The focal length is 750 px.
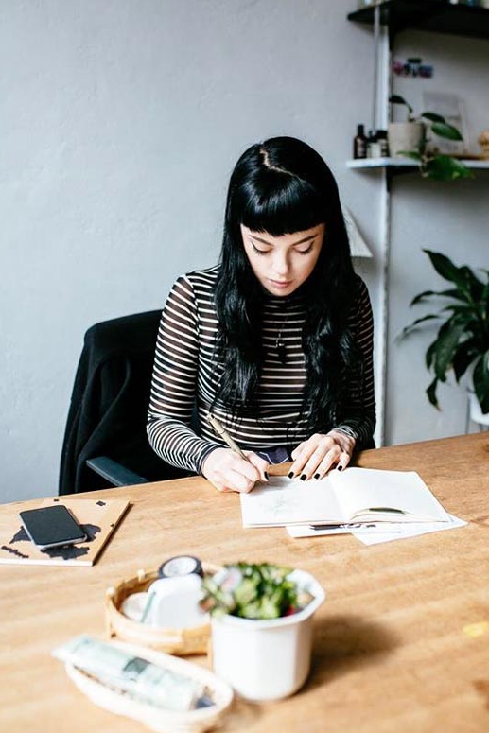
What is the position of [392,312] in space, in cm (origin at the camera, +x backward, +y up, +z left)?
(-297, 21, -59)

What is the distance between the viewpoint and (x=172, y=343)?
62.9 inches

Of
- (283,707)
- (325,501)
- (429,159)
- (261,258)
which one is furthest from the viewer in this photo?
(429,159)

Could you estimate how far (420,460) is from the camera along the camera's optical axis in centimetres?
144

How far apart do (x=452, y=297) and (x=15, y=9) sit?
6.10 feet

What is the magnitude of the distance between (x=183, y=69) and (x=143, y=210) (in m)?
0.47

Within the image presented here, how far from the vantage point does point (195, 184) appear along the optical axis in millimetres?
2513

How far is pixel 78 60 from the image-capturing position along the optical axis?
2258mm

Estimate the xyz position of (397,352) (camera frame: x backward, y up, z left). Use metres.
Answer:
(-3.03, 0.06, -0.62)

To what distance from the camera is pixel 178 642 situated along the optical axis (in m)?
0.81

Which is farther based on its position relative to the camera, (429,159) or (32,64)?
(429,159)

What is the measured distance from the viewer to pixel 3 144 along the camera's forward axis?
2.21 metres

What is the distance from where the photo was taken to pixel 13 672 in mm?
795

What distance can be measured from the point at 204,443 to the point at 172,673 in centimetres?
71

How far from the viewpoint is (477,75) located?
117 inches

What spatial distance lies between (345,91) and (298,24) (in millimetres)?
291

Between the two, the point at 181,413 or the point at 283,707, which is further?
the point at 181,413

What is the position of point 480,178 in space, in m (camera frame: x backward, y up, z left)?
(-3.05, 0.77, -0.97)

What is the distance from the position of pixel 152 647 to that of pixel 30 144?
1803 millimetres

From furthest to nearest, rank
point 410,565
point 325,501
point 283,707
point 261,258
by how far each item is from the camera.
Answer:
point 261,258 > point 325,501 > point 410,565 > point 283,707

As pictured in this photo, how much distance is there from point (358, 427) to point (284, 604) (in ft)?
2.98

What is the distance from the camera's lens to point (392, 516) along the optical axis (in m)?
1.15

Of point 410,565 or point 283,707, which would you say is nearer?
point 283,707
